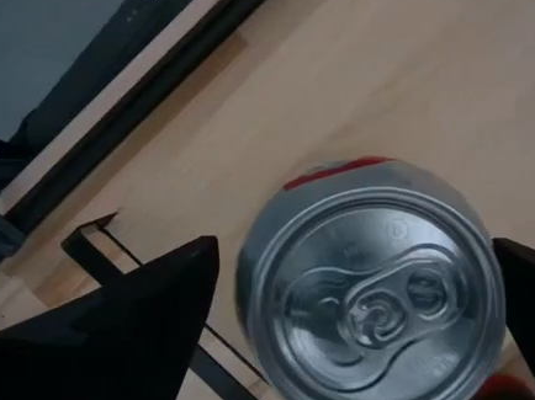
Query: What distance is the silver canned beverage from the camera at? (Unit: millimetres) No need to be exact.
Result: 92
